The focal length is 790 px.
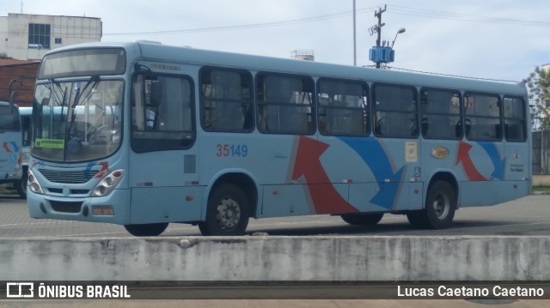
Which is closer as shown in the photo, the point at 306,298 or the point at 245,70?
the point at 306,298

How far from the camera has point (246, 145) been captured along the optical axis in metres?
13.9

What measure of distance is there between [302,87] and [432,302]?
6.53 meters

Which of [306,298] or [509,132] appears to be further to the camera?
[509,132]

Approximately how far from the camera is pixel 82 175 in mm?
12273

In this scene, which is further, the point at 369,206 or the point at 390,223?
the point at 390,223

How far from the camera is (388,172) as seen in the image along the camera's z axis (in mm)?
16500

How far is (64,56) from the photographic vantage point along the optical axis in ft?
42.7

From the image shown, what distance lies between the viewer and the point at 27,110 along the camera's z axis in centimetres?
3011

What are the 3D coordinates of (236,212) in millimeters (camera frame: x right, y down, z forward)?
(-661, 1011, 13688)

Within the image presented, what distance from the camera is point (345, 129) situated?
15.7m

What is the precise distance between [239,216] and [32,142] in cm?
370

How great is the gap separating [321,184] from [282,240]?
5.30m

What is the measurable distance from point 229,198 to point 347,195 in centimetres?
301

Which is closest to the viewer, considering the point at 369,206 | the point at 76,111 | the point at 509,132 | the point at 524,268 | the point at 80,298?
the point at 80,298

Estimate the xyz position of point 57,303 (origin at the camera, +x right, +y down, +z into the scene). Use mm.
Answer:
(-2385, 1637, 8664)

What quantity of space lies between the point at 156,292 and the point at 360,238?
2.68 metres

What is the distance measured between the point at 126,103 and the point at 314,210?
4.52 m

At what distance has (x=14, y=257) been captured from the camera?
365 inches

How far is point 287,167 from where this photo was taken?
14.6 meters

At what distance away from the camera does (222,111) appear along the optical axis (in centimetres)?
1362

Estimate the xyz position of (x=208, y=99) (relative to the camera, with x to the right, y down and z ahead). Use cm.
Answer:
(-113, -93, 1340)

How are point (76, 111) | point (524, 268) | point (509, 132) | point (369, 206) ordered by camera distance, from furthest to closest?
point (509, 132), point (369, 206), point (76, 111), point (524, 268)
